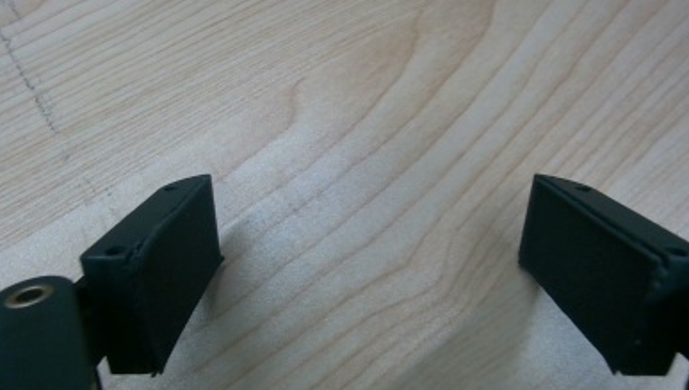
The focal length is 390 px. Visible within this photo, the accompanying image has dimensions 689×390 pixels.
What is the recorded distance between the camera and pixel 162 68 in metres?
0.129

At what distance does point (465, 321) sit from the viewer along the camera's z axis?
95 millimetres

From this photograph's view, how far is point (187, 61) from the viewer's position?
130 mm

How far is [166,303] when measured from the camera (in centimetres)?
6.8

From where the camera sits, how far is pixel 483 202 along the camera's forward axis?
0.358 feet

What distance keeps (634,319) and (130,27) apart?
0.165 m

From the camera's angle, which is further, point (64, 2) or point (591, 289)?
point (64, 2)

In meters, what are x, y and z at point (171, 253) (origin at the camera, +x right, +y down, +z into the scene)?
(-0.031, 0.011, 0.069)

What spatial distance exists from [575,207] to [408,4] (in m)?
0.102

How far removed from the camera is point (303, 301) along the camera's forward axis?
9.7 cm

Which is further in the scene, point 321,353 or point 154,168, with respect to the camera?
point 154,168

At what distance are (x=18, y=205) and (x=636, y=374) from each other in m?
0.149

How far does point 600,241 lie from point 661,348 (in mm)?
18

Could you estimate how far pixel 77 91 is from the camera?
124 millimetres

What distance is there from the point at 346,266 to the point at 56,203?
0.084 metres

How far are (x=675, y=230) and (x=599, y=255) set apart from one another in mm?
58

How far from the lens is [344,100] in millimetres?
124

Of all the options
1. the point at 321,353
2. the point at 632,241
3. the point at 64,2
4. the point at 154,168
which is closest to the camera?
the point at 632,241

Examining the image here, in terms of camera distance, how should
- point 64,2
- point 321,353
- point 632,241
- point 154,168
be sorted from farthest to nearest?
point 64,2, point 154,168, point 321,353, point 632,241

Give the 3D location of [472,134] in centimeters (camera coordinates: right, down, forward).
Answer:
(3.9, -1.9, 11.9)

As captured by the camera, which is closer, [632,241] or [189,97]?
[632,241]

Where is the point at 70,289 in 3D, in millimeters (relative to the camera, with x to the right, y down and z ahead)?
(-43, 15, 59)

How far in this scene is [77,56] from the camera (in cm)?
13.1
